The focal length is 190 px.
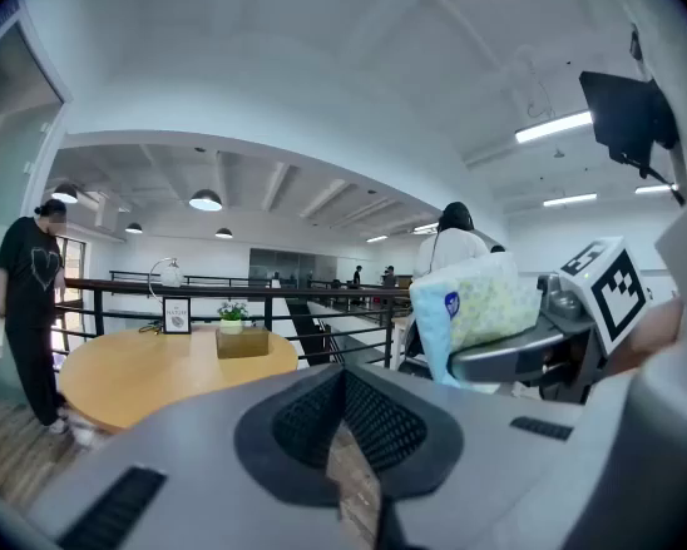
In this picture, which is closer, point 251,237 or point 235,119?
point 235,119

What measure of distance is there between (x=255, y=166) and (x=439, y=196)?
359.0 cm

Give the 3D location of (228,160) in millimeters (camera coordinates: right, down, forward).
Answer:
(-2307, -2300, 3118)

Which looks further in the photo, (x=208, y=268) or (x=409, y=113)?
(x=208, y=268)

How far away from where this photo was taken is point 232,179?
3814mm

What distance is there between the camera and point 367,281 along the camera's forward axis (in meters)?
6.88

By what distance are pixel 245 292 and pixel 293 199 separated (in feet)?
14.60

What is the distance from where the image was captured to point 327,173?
1785mm

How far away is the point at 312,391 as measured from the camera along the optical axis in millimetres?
81

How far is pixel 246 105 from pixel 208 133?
1.450 feet

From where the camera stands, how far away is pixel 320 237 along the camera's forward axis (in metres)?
6.51

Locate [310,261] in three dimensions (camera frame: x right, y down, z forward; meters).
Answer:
(-1.165, -0.485, 6.562)

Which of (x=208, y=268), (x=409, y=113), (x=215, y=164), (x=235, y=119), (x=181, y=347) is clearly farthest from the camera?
(x=208, y=268)

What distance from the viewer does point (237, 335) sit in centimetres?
68.4

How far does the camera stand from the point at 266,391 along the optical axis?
76 mm

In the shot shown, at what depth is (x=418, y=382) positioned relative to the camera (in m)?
0.09

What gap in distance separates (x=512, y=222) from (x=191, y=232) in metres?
9.23

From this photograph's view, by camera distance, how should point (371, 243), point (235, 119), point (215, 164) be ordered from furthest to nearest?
point (371, 243) > point (215, 164) > point (235, 119)

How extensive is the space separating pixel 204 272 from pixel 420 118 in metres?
6.25

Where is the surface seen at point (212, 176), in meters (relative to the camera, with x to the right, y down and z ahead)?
(-2.973, -2.250, 3.493)

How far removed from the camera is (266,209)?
5.37 meters

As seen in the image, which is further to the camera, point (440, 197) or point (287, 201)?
point (287, 201)

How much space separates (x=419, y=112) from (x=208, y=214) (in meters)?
5.75
